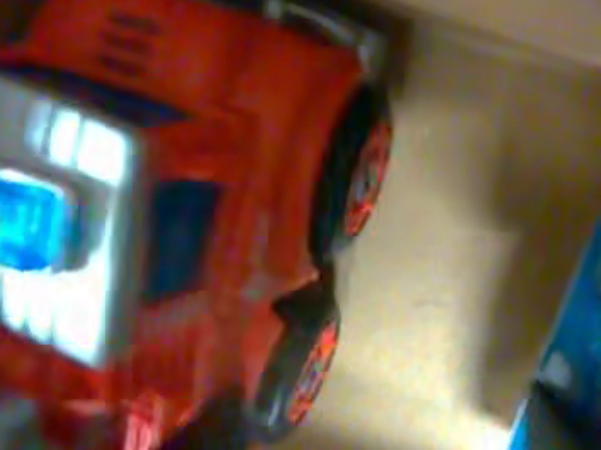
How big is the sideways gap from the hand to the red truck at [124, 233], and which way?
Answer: Just about 0.027 m left.
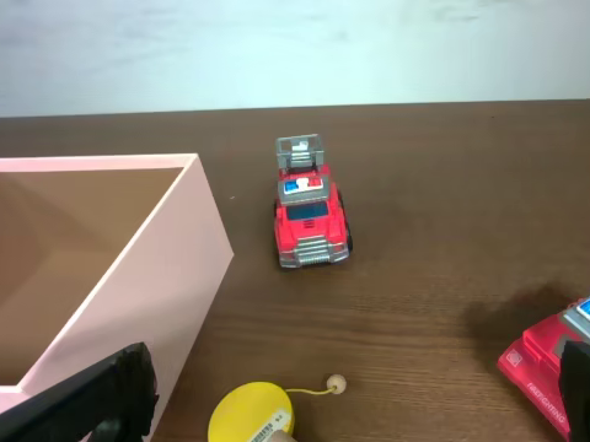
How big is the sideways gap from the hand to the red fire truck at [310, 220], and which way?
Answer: Just about 0.030 m left.
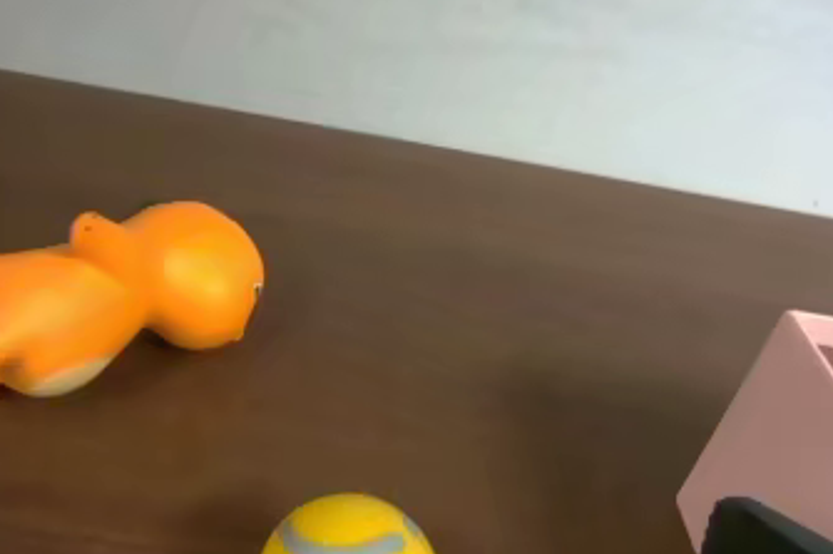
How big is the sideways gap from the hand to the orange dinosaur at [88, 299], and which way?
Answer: Just about 0.094 m left.
